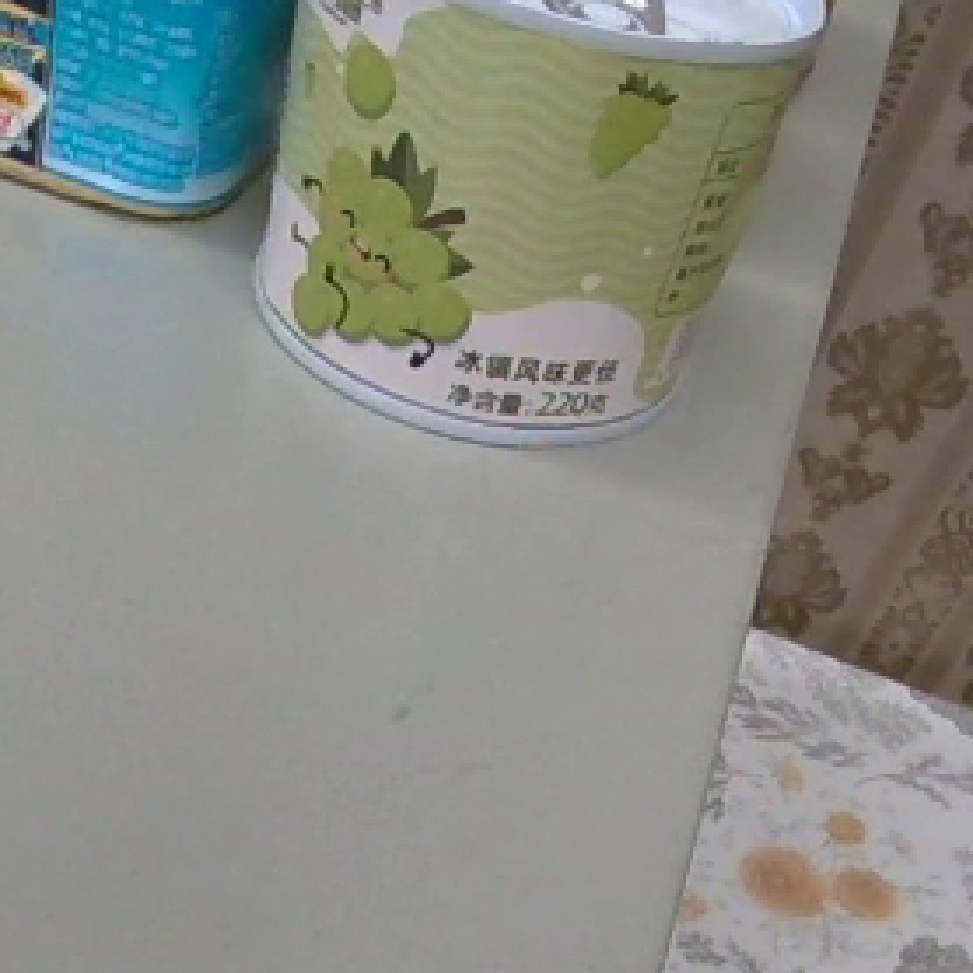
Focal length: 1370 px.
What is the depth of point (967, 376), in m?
0.649
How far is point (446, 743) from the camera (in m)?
0.162
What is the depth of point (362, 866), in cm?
14.7
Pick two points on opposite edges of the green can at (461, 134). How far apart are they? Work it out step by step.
Physical size: about 6.9 cm
Edges: (288, 91), (753, 207)
Size in pixels = sqrt((753 - 288)^2 + (207 - 91)^2) = 479 px
